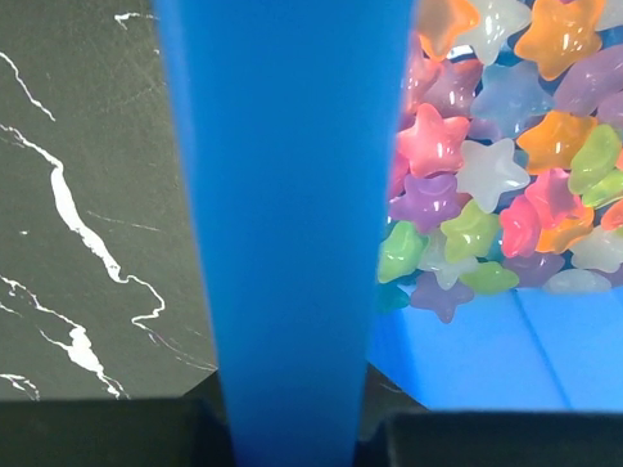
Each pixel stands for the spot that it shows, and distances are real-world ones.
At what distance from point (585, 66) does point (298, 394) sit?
12.8 cm

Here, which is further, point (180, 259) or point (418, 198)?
point (180, 259)

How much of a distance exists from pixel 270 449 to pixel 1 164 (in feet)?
0.464

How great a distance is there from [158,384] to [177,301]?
0.178 feet

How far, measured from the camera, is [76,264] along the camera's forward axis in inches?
6.96

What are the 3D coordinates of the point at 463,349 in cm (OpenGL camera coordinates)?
(5.0, -3.8, -16.4)

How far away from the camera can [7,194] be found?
6.25 inches

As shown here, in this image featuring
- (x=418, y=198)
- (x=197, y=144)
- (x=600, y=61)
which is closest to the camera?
(x=197, y=144)

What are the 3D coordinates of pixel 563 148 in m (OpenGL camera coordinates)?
(0.074, 0.025, -0.147)

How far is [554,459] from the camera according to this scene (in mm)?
30

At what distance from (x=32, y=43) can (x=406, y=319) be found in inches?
5.43

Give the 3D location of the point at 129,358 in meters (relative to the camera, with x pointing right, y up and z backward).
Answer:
(-0.077, -0.053, -0.209)

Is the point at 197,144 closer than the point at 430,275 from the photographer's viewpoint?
Yes

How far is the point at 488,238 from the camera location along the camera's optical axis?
166 mm

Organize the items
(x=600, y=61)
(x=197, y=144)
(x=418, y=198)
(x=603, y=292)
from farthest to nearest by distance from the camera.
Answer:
1. (x=603, y=292)
2. (x=418, y=198)
3. (x=600, y=61)
4. (x=197, y=144)

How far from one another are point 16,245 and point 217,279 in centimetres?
15.9

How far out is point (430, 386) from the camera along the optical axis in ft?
0.509

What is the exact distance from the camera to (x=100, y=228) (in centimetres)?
16.8

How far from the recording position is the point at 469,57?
0.434 feet

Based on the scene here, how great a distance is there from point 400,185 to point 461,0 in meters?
0.053

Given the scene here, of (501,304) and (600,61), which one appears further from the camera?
(501,304)

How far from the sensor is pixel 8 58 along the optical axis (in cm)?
13.4

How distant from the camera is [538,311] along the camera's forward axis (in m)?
0.173
